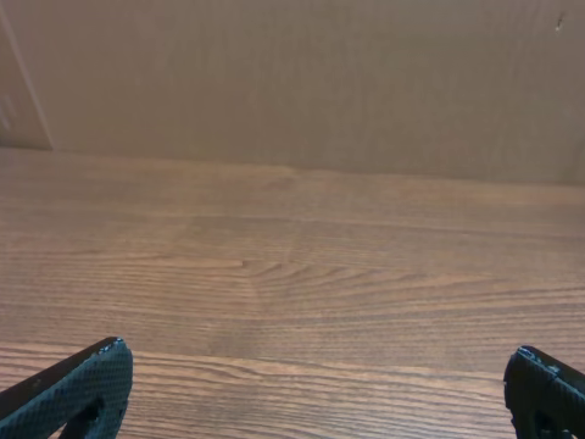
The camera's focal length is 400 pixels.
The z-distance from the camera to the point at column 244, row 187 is 0.556 m.
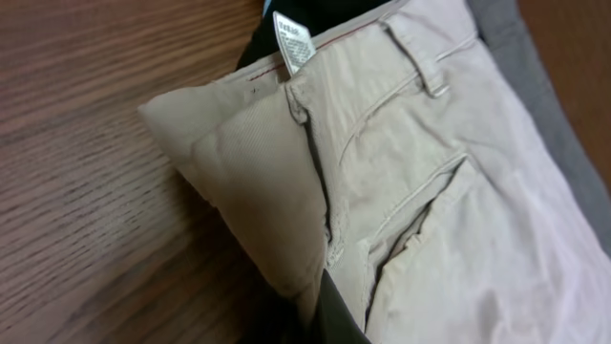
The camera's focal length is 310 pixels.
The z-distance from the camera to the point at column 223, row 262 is 0.180 m.
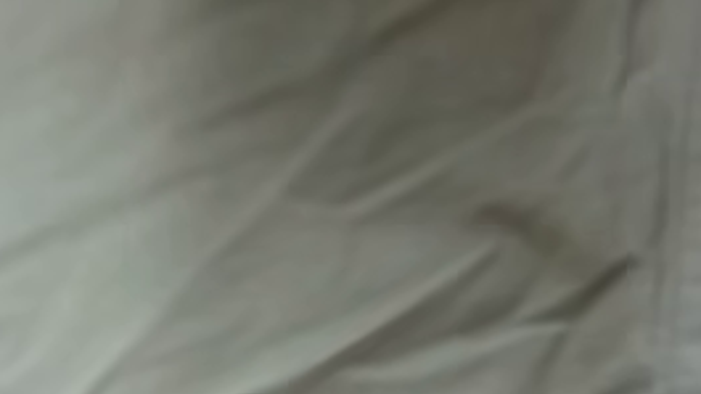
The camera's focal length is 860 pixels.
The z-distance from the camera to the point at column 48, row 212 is 0.195 m.
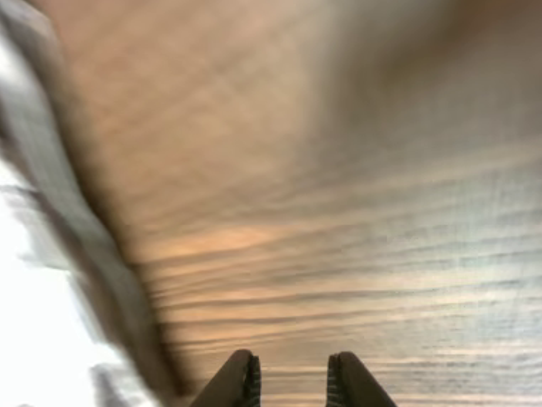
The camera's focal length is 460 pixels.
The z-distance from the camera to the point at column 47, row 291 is 0.213 m.
